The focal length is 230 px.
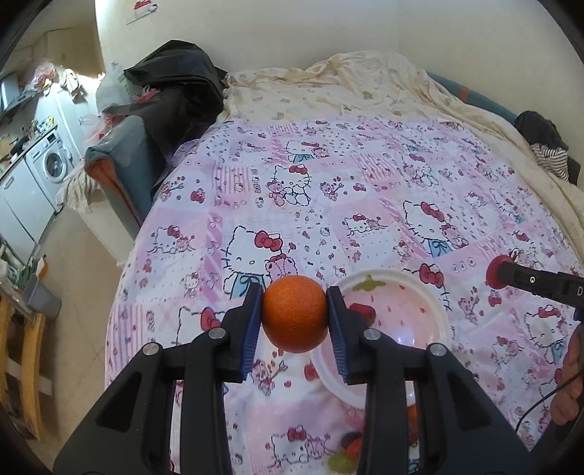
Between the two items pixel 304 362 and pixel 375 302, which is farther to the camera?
pixel 375 302

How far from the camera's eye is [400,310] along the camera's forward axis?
0.287 m

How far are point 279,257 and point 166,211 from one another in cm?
20.9

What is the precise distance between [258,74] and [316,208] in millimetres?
1172

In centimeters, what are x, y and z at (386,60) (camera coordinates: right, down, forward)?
(58.1, -108.9, 100.5)

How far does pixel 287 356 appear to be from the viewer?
0.245 meters

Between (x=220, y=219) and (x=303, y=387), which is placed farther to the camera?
(x=220, y=219)

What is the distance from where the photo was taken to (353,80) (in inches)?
39.58

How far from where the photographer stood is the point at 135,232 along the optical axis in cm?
40.2

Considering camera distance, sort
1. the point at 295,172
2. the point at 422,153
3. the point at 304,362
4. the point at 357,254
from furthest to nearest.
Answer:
1. the point at 422,153
2. the point at 295,172
3. the point at 357,254
4. the point at 304,362

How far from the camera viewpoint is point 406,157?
1.685 ft

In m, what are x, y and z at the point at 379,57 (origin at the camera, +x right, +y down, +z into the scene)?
(0.537, -1.112, 1.012)

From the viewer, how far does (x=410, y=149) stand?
542 millimetres

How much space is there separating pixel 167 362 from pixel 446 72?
5.248 feet

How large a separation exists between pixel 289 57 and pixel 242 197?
49.68 inches

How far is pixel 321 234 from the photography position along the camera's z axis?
14.51 inches

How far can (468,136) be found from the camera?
2.079 ft
